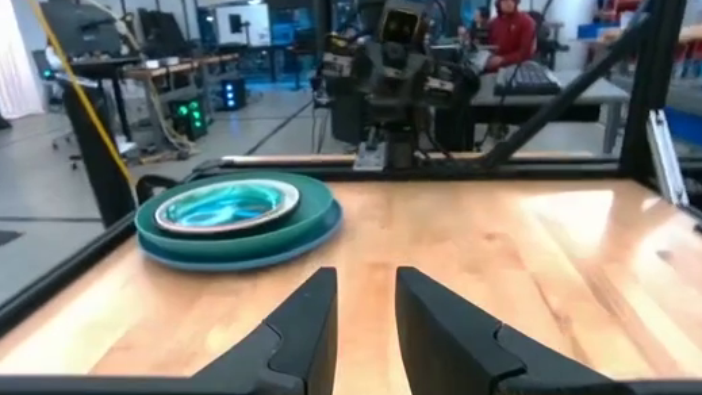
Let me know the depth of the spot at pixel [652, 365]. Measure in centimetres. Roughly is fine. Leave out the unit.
32

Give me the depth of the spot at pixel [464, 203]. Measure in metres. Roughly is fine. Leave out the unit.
0.65

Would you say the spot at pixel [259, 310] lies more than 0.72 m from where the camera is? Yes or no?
no

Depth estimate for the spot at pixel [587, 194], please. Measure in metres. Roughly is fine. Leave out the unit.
0.66

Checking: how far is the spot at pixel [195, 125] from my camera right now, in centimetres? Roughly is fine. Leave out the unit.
506

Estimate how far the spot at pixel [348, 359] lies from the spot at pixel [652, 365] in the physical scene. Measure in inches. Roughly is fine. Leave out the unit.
9

